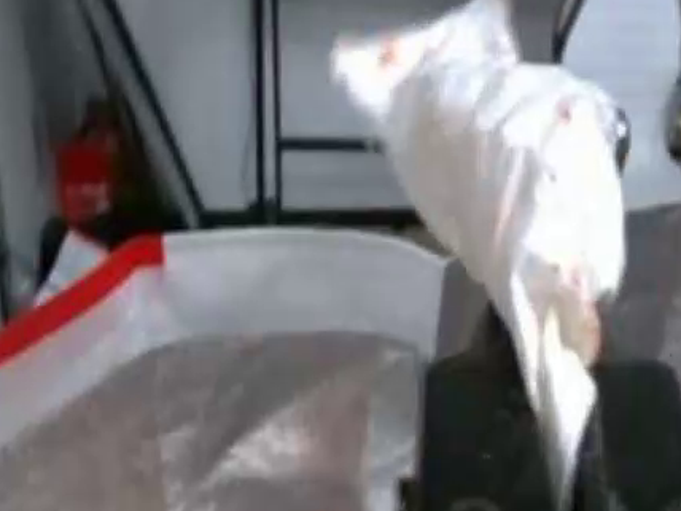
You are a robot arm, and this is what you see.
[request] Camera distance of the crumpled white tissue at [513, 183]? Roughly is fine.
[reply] 12cm
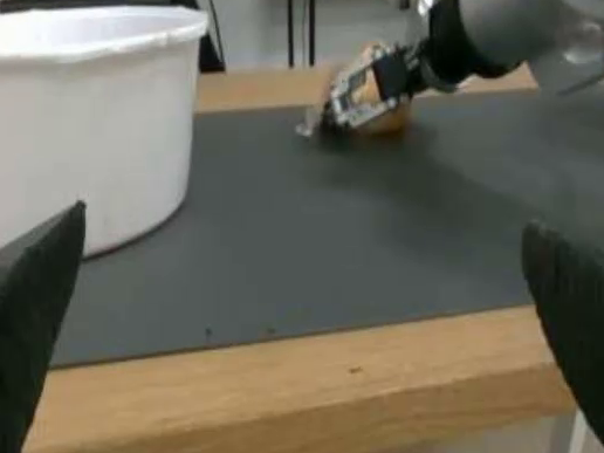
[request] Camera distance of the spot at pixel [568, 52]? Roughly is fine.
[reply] 35cm
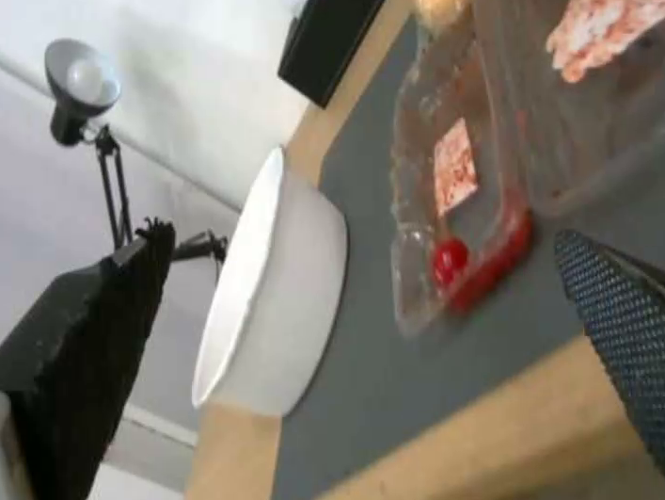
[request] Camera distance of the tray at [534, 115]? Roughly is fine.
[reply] 27cm
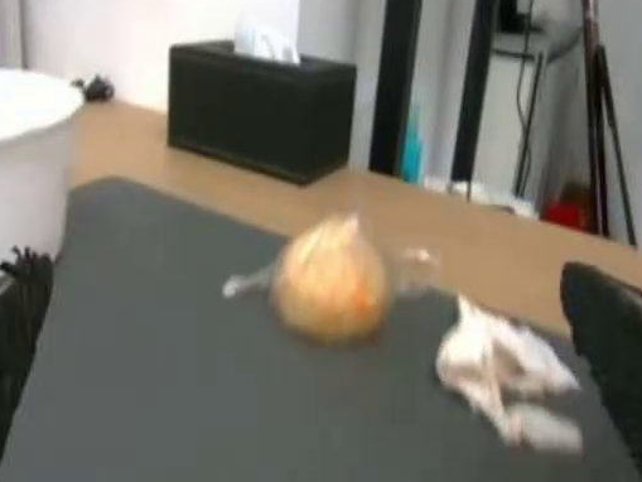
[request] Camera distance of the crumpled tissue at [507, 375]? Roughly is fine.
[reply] 39cm
